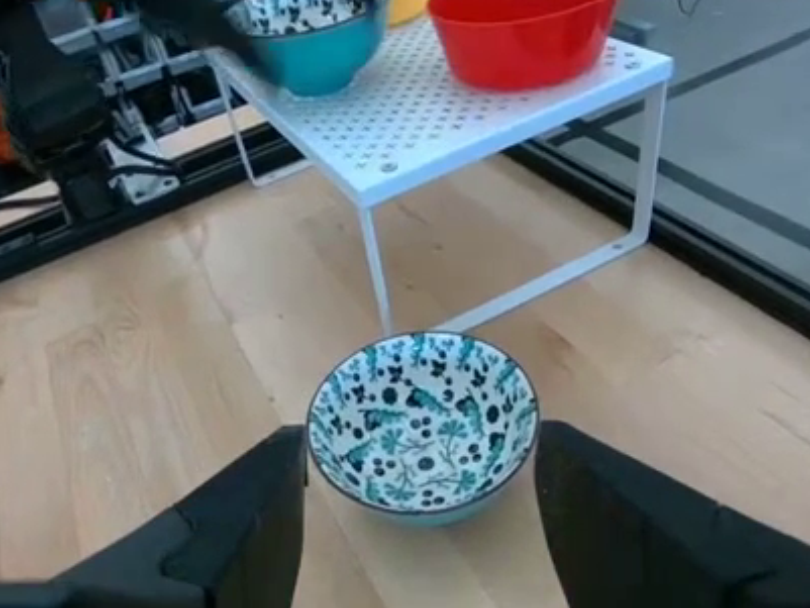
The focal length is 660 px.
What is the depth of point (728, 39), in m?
2.648
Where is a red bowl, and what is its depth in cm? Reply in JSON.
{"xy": [536, 39], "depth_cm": 36.8}
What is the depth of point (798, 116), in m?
2.157
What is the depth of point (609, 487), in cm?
8.0
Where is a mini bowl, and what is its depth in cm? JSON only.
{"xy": [423, 407], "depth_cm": 37.9}
